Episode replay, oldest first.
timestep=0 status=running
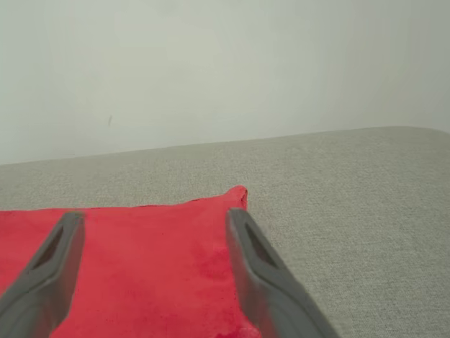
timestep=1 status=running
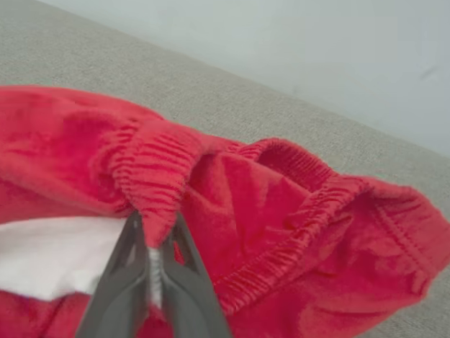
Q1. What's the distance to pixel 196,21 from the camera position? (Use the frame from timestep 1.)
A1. About 19.1 inches.

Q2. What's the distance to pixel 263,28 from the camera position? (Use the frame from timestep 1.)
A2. About 17.7 inches.

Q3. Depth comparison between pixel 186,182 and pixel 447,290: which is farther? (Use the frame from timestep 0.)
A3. Pixel 186,182.

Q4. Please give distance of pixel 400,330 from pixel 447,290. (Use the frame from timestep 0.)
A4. About 1.9 inches.

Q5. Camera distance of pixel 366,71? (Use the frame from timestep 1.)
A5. About 16.5 inches.

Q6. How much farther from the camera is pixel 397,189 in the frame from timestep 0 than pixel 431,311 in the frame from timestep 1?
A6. 7.1 inches.

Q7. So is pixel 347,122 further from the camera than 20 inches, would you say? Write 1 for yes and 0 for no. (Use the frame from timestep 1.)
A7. 0

